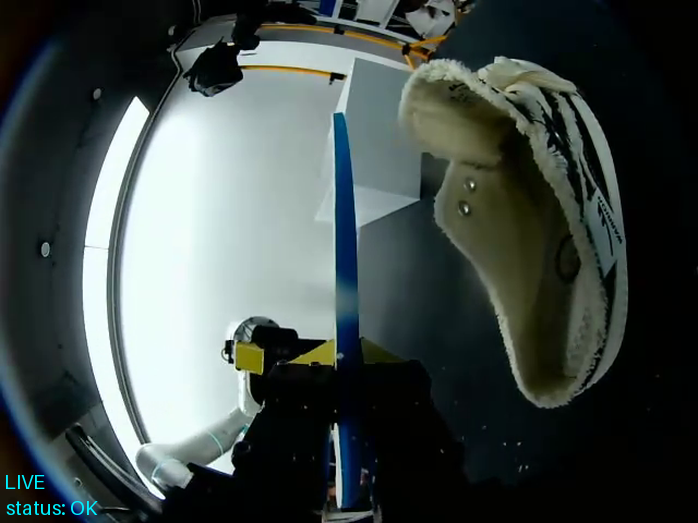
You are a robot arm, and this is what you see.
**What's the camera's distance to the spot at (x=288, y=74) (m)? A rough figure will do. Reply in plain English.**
The camera depth at the spot at (x=288, y=74) is 1.5 meters.

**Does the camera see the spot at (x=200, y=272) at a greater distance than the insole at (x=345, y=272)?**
Yes

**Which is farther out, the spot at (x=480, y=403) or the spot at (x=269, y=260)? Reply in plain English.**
Ranking the spot at (x=480, y=403) and the spot at (x=269, y=260) by depth, the farther comes out as the spot at (x=269, y=260).

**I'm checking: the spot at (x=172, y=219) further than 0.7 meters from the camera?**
Yes

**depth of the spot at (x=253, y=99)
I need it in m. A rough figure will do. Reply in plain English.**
The spot at (x=253, y=99) sits 1.4 meters from the camera.

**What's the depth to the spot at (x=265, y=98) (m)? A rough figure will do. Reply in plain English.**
Seen from the camera, the spot at (x=265, y=98) lies at a depth of 1.5 meters.

